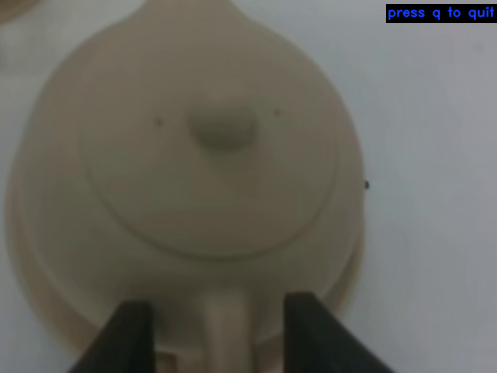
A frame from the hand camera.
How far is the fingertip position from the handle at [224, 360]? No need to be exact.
1 centimetre.
